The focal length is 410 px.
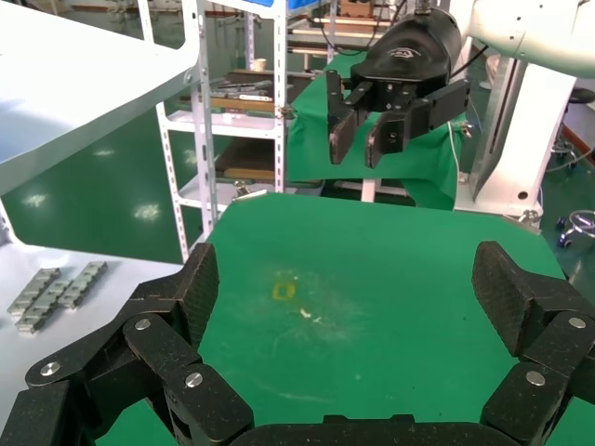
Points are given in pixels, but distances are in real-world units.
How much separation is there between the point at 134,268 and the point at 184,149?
223.4 cm

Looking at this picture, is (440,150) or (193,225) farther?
(193,225)

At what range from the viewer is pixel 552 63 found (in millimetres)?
515

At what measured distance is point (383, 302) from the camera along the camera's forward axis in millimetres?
581

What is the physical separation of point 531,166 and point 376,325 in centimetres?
171.1

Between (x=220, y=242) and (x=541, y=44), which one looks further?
(x=220, y=242)

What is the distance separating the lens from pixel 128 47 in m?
0.601

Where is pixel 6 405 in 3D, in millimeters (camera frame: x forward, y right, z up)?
(556, -392, -247)

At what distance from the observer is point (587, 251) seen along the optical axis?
2.157 metres

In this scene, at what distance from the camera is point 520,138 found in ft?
5.995

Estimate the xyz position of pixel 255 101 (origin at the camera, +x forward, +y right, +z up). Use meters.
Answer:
(1.580, -0.162, 0.469)

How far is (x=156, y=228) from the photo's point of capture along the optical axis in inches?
85.94

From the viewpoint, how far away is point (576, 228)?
7.175 feet

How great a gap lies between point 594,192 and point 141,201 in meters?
2.976

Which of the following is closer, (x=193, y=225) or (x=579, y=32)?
(x=579, y=32)

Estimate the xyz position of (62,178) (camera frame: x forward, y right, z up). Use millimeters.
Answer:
(2594, -1469, 277)

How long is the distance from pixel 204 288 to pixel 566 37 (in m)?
0.567

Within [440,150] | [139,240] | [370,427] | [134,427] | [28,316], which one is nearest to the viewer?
[370,427]

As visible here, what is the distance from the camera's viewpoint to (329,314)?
1.837 ft

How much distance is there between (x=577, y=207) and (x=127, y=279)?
2.757 metres

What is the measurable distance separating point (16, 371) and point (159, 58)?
0.505 meters

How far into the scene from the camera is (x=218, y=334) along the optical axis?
1.727 feet

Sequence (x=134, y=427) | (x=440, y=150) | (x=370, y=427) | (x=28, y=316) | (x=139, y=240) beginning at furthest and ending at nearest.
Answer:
(x=139, y=240) → (x=440, y=150) → (x=28, y=316) → (x=134, y=427) → (x=370, y=427)
